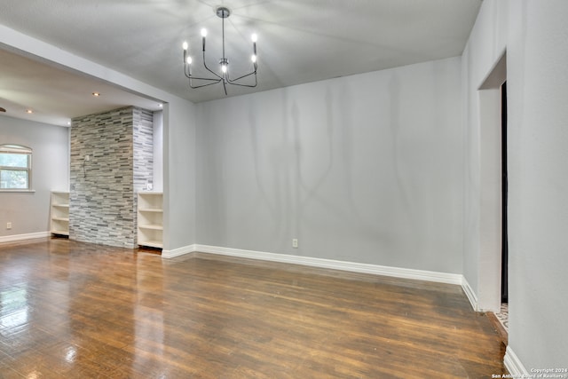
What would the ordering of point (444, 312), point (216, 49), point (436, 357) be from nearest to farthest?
1. point (436, 357)
2. point (444, 312)
3. point (216, 49)

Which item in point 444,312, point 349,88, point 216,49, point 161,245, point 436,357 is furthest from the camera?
point 161,245

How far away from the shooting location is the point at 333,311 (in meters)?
2.59

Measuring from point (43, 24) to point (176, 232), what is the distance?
124 inches

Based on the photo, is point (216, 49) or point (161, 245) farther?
point (161, 245)

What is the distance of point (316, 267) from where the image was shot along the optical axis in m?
4.01

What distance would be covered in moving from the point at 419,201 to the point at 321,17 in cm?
238

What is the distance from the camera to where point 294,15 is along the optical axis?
2.52m

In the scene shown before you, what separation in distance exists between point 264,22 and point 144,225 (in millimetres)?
4353

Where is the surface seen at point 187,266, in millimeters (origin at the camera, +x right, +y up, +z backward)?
(-1438, -1153, -4109)

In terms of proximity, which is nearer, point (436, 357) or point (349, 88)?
point (436, 357)

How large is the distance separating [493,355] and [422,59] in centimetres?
310

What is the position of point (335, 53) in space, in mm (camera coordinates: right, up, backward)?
(600, 1597, -3236)

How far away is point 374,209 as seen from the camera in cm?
368

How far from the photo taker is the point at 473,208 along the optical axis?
2742 millimetres

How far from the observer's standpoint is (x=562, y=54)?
120cm

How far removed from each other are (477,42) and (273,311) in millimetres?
3130

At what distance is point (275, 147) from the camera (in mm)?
4359

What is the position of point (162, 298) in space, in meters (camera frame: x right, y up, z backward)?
(-1.29, -1.16, -2.93)

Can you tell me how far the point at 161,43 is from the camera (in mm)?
2992

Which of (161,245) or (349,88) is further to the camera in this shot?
(161,245)

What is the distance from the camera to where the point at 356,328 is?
2.28 m

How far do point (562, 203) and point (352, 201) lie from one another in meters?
2.62
